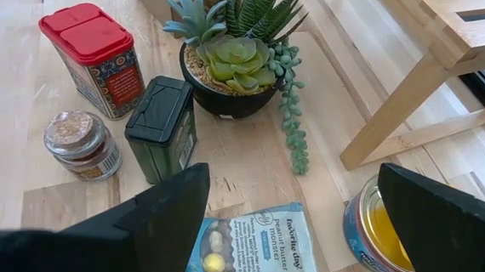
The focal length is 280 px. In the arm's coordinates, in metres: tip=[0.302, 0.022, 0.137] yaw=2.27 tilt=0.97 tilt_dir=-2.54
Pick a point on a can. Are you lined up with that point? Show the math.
Can: at (94, 42)
Spot straight below the gripper: (261, 248)
Gap right in the image ≈ -0.144 m
Gap up in the image ≈ 0.135 m
Image right, in the arm's axes = (cos(yaw), sin(yaw)) = (cos(2.27), sin(2.27)) = (-0.644, 0.765)
Image up, in the arm's axes = (-sin(yaw), cos(yaw)) = (-0.765, -0.644)
Move = gap right · image right + gap up · image up = -0.144 · (-0.644, 0.765) + 0.135 · (-0.765, -0.644) = (-0.011, -0.197) m
New position = tip + move = (0.302, 0.022) + (-0.011, -0.197) = (0.291, -0.175) m
Distance to move = √((-0.011)² + (-0.197)²) = 0.197 m
Lined up (within 0.02 m)? 0.197 ≥ 0.02, so no
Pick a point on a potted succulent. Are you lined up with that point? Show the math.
Potted succulent: at (239, 59)
Spot straight below the gripper: (261, 248)
Gap right in the image ≈ -0.029 m
Gap up in the image ≈ 0.143 m
Image right, in the arm's axes = (cos(yaw), sin(yaw)) = (cos(2.27), sin(2.27)) = (-0.644, 0.765)
Image up, in the arm's axes = (-sin(yaw), cos(yaw)) = (-0.765, -0.644)
Move = gap right · image right + gap up · image up = -0.029 · (-0.644, 0.765) + 0.143 · (-0.765, -0.644) = (-0.091, -0.114) m
New position = tip + move = (0.302, 0.022) + (-0.091, -0.114) = (0.211, -0.092) m
Distance to move = √((-0.091)² + (-0.114)²) = 0.146 m
Lined up (within 0.02 m)? 0.146 ≥ 0.02, so no
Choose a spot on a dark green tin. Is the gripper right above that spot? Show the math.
Dark green tin: at (159, 128)
Spot straight below the gripper: (261, 248)
Gap right in the image ≈ -0.078 m
Gap up in the image ≈ 0.061 m
Image right, in the arm's axes = (cos(yaw), sin(yaw)) = (cos(2.27), sin(2.27)) = (-0.644, 0.765)
Image up, in the arm's axes = (-sin(yaw), cos(yaw)) = (-0.765, -0.644)
Move = gap right · image right + gap up · image up = -0.078 · (-0.644, 0.765) + 0.061 · (-0.765, -0.644) = (0.004, -0.099) m
New position = tip + move = (0.302, 0.022) + (0.004, -0.099) = (0.306, -0.077) m
Distance to move = √(0.004² + (-0.099)²) = 0.099 m
Lined up (within 0.02 m)? 0.099 ≥ 0.02, so no
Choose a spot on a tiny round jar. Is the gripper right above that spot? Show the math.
Tiny round jar: at (78, 139)
Spot straight below the gripper: (261, 248)
Gap right in the image ≈ -0.139 m
Gap up in the image ≈ 0.060 m
Image right, in the arm's axes = (cos(yaw), sin(yaw)) = (cos(2.27), sin(2.27)) = (-0.644, 0.765)
Image up, in the arm's axes = (-sin(yaw), cos(yaw)) = (-0.765, -0.644)
Move = gap right · image right + gap up · image up = -0.139 · (-0.644, 0.765) + 0.060 · (-0.765, -0.644) = (0.044, -0.145) m
New position = tip + move = (0.302, 0.022) + (0.044, -0.145) = (0.346, -0.123) m
Distance to move = √(0.044² + (-0.145)²) = 0.152 m
Lined up (within 0.02 m)? 0.152 ≥ 0.02, so no
